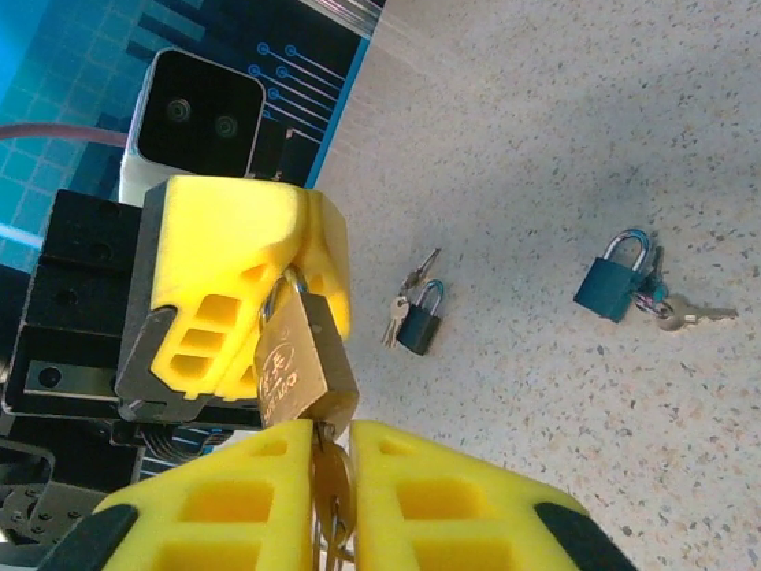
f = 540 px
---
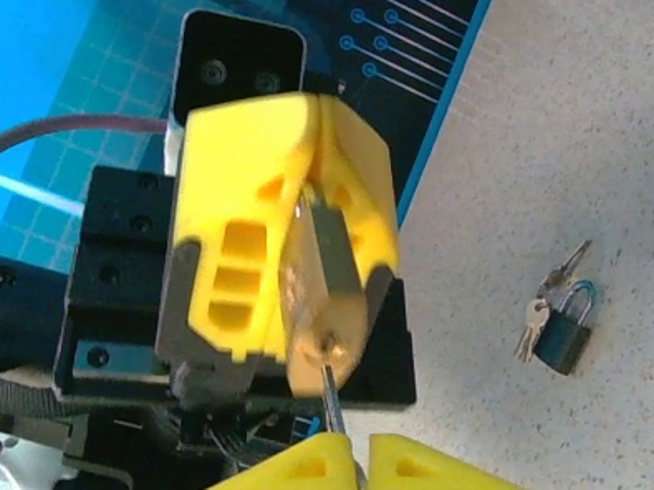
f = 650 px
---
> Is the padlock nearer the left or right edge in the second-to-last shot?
Right
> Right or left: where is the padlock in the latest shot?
Right
